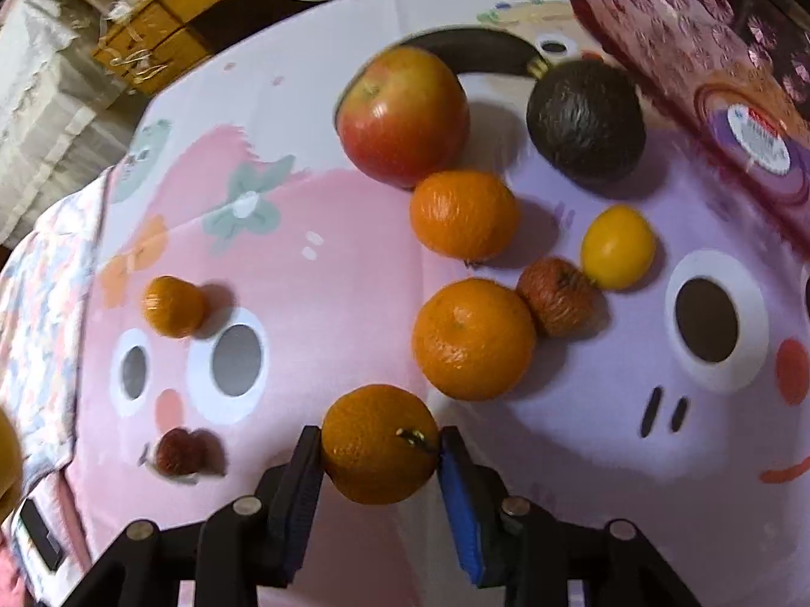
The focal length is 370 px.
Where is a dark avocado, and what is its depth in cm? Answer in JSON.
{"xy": [587, 122], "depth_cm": 10.8}
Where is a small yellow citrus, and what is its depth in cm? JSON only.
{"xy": [617, 247], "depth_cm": 11.6}
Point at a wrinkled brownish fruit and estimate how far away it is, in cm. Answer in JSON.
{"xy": [557, 296], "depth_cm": 12.1}
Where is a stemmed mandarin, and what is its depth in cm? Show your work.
Position in the image: (380, 444)
Edge pixels: (322, 444), (439, 444)
Span in the image = 439 - 322 = 117 px
Real span: about 3.6 cm
Distance = focal length * real span / span in the image = 370 * 3.6 / 117 = 11.4 cm
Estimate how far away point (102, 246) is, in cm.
29.8
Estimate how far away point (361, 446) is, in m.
0.104
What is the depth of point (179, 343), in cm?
21.9
